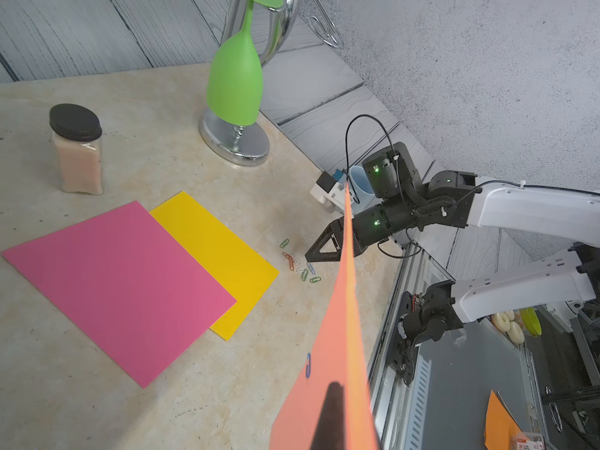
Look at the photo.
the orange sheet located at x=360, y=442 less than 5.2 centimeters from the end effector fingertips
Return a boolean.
True

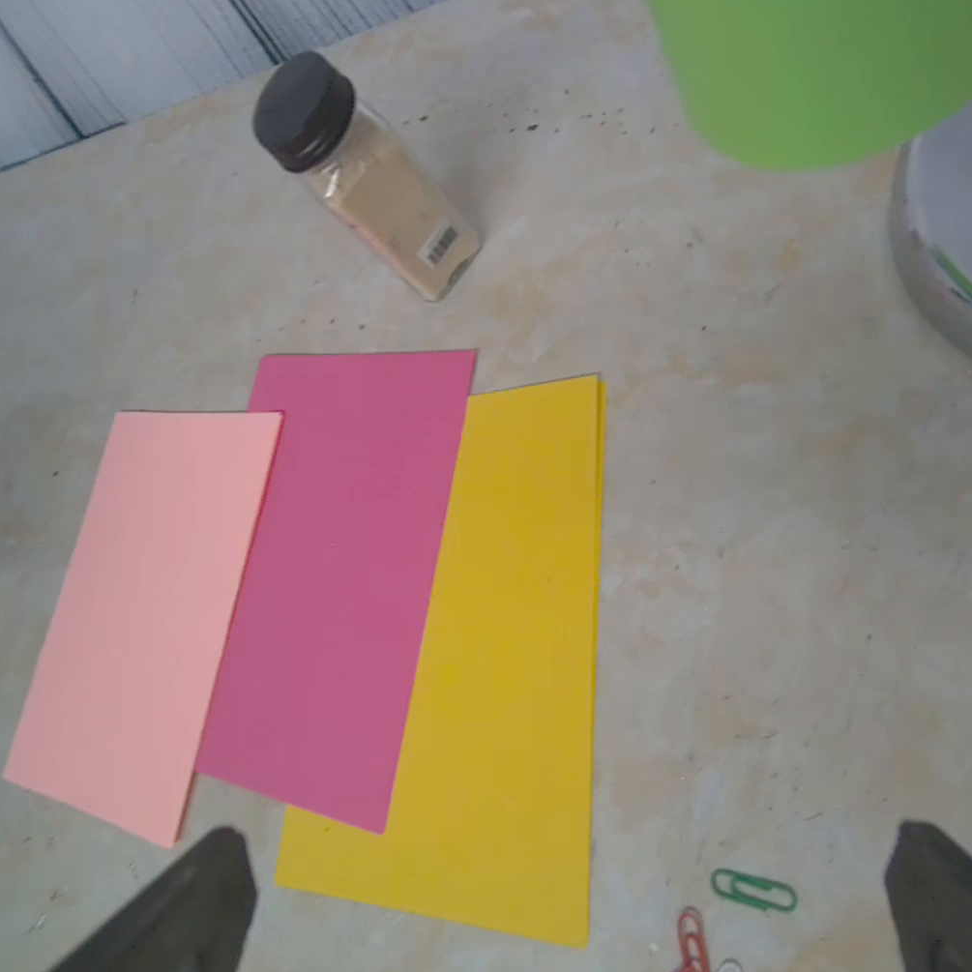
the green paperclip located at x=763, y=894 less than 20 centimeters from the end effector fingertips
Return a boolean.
True

